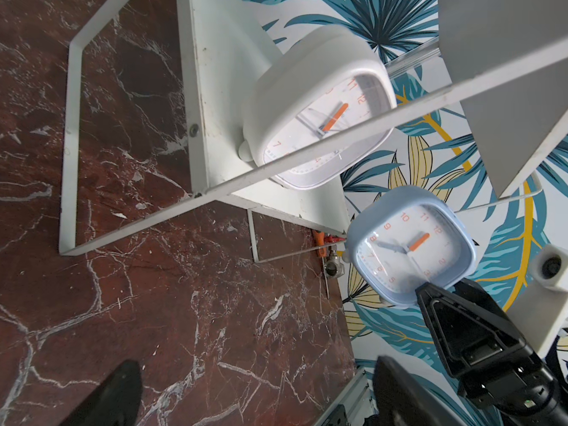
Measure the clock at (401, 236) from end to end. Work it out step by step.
Physical span ≈ 9.2 cm
Opposite edges: (375, 202), (439, 286)
Apparent span = √((439 − 375)² + (286 − 202)²) = 106 px
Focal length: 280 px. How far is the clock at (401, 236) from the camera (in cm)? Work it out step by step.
Depth = focal length × physical span / apparent span = 280 × 9.2 / 106 = 24.3 cm
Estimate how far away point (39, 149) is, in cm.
24.0
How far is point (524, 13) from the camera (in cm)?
15.3
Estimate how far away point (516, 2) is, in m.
0.159
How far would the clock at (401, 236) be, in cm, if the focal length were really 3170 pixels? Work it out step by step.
Depth = focal length × physical span / apparent span = 3170 × 9.2 / 106 = 275.1 cm
